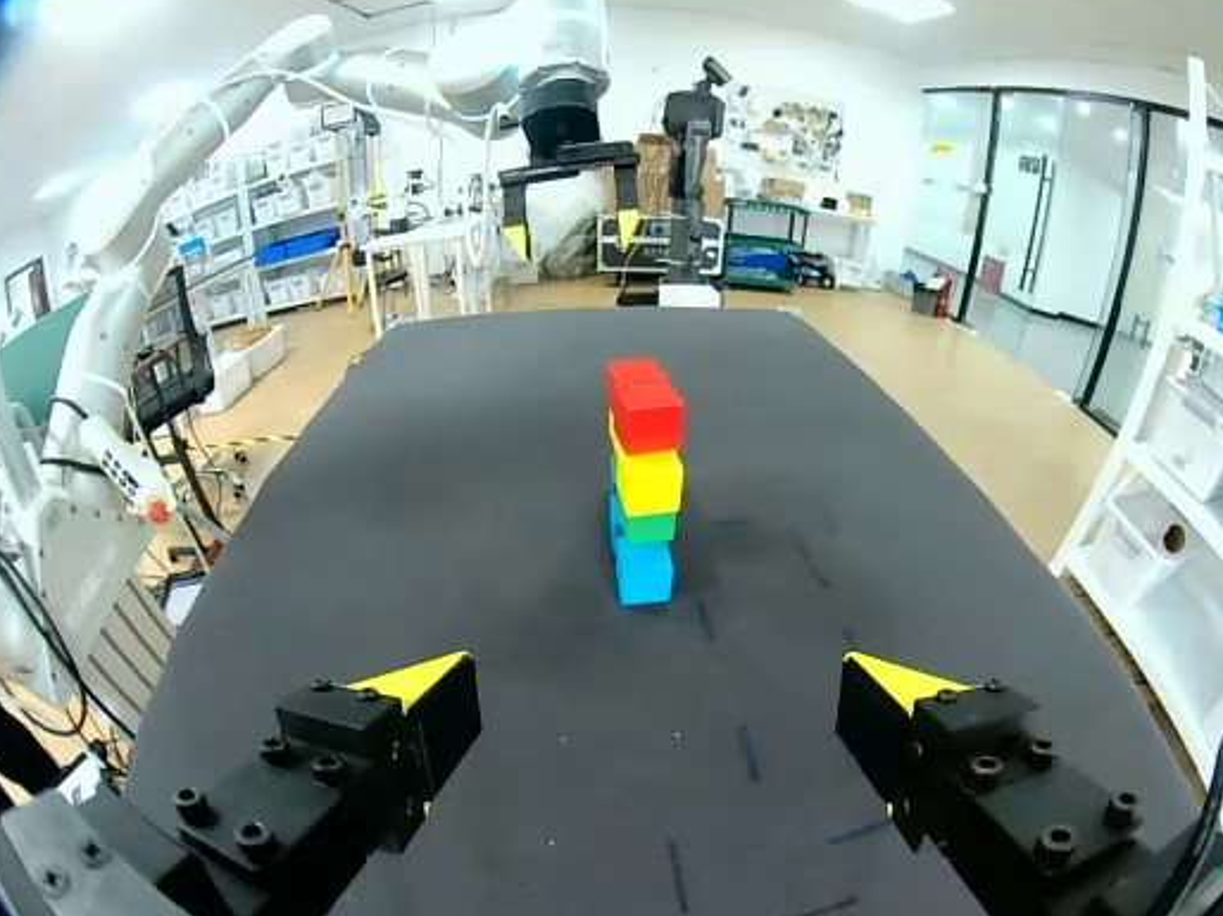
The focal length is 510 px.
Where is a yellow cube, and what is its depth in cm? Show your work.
Location: (648, 479)
Edges: (615, 465), (679, 459)
Size in the image = √((679 − 615)² + (465 − 459)²) = 64 px
Physical size ≈ 3.5 cm
Distance from the camera = focal length × physical size ÷ size in the image = 510 × 3.5 ÷ 64 = 27.9 cm
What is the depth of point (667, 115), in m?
2.005
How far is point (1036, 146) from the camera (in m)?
2.594
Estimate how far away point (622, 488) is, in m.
0.284
